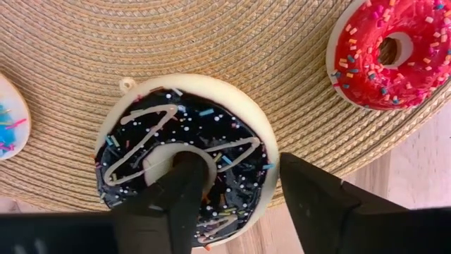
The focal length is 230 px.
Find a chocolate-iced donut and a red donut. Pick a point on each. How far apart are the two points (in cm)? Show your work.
Chocolate-iced donut: pixel (173, 120), depth ≈ 8.9 cm
Red donut: pixel (392, 87), depth ≈ 9.1 cm
Gap across the image ≈ 8.8 cm
Depth gap = 9.1 − 8.9 = 0.2 cm
Distance = √(gap across the image² + depth gap²) = √(8.8² + 0.2²) = 8.8 cm
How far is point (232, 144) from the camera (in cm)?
9.2
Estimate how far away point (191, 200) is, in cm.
8.0
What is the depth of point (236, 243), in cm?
14.5
